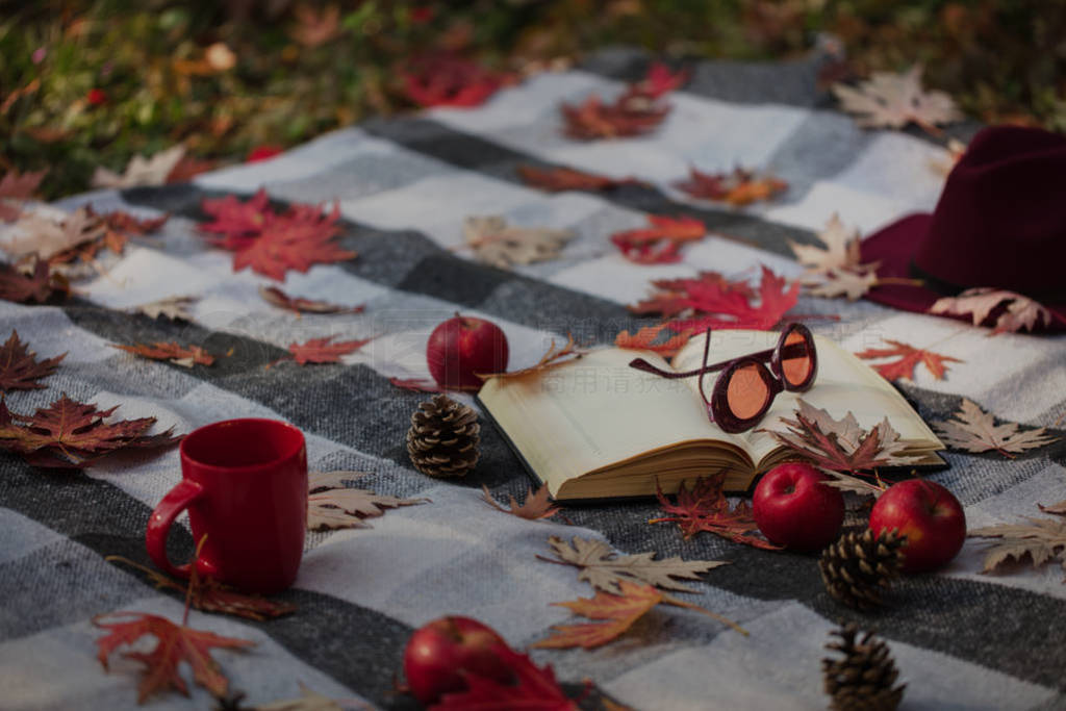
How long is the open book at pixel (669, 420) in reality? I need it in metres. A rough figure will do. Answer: Around 0.28 m.
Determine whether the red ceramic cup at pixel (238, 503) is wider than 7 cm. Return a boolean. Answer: True
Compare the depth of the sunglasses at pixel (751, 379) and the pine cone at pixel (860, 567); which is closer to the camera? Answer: The pine cone.
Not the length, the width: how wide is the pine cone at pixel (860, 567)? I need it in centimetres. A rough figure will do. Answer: Around 4 cm.
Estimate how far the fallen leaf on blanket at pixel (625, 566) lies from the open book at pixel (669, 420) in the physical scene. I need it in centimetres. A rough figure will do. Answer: Around 14 cm.
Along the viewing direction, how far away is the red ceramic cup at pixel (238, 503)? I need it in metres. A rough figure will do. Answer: Around 0.81 m.
